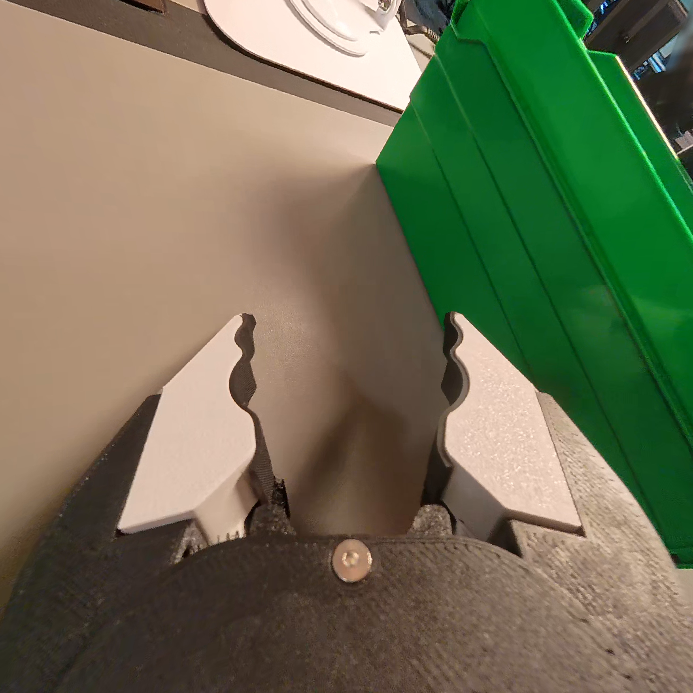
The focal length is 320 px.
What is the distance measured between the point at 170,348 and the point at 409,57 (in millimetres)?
397

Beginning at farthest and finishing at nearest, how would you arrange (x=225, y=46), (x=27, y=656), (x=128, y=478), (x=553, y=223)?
(x=225, y=46) > (x=553, y=223) > (x=128, y=478) > (x=27, y=656)

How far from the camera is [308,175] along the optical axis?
8.24 inches

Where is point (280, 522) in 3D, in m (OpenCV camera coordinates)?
(-0.012, 0.032, 0.059)

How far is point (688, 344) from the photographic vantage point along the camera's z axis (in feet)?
0.375

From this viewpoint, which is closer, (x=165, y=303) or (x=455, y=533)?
(x=455, y=533)

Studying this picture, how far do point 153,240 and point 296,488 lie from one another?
0.128 meters

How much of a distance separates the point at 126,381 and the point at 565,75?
0.206 metres

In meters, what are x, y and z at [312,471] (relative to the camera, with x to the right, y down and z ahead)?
(-0.016, 0.058, 0.147)

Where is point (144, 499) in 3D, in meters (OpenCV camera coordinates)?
(-0.040, 0.030, 0.064)

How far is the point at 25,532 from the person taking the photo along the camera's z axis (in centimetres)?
9.8

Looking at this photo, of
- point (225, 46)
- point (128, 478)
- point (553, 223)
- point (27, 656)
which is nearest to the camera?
point (27, 656)

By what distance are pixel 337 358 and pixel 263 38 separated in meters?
0.236

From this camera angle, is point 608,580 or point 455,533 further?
point 455,533

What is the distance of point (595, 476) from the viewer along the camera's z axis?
2.61 inches

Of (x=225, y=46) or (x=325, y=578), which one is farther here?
(x=225, y=46)

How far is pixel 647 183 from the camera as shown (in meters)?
0.112

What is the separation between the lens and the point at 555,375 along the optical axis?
156mm

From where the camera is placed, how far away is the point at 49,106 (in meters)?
0.142

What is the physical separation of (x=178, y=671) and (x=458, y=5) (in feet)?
0.786

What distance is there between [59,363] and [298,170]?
0.167m

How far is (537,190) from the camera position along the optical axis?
14.1cm

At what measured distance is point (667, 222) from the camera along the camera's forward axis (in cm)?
11.0
